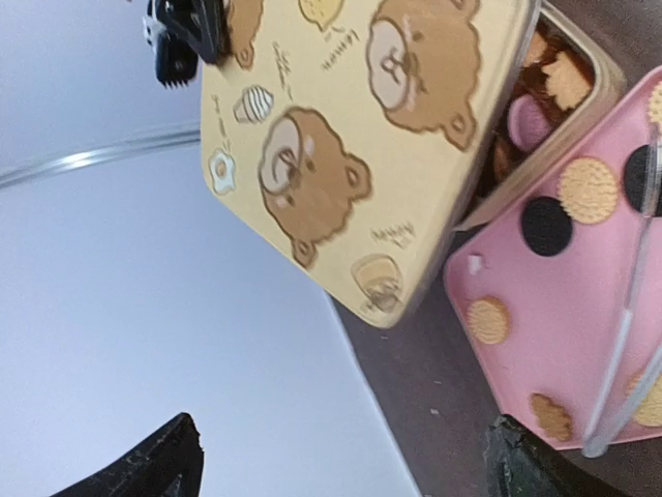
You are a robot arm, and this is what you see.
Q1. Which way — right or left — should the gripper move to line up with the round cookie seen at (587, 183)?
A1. Right.

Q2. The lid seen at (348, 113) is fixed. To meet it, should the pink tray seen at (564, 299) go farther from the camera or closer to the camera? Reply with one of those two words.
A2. Closer.

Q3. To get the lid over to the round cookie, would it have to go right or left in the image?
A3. Right.

